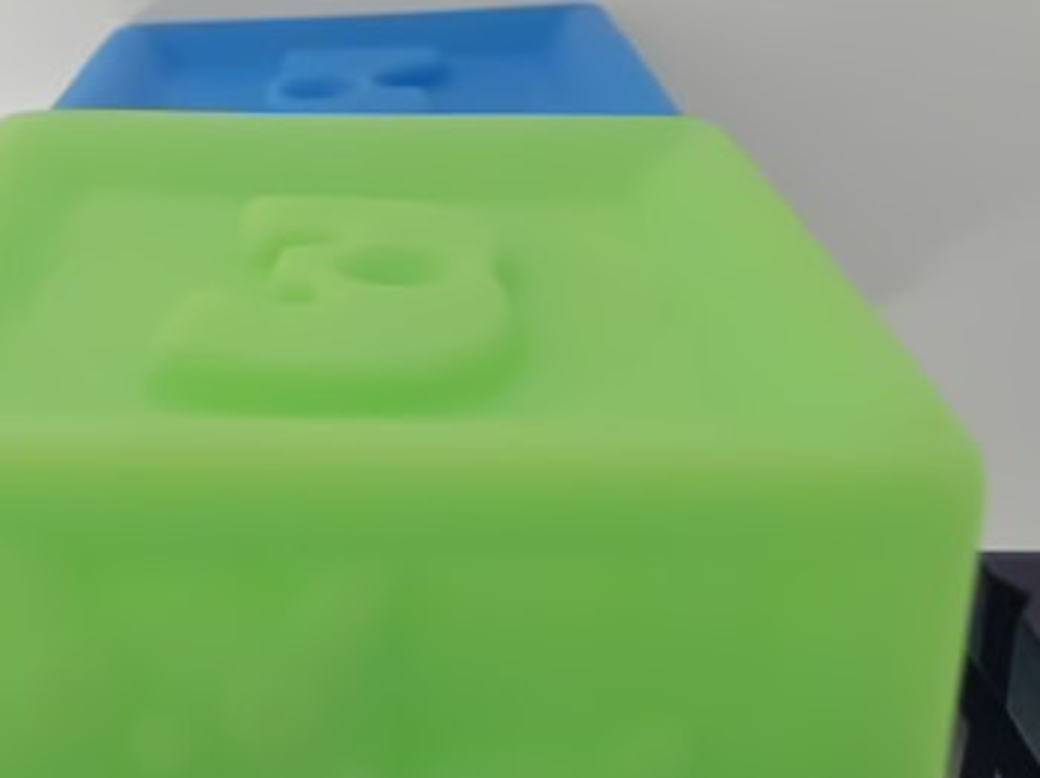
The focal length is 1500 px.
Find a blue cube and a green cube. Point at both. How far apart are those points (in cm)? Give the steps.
Blue cube: at (557, 60), depth: about 14.7 cm
Green cube: at (260, 506), depth: about 6.4 cm
Difference in the image plane: about 3.4 cm
Depth difference = 14.7 - 6.4 = 8.3 cm
Distance = sqrt(difference in the image plane^2 + depth difference^2) = sqrt(3.4^2 + 8.3^2) = 9.0 cm
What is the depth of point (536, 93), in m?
0.135
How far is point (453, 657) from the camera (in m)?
0.066
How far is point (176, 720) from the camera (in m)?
0.066
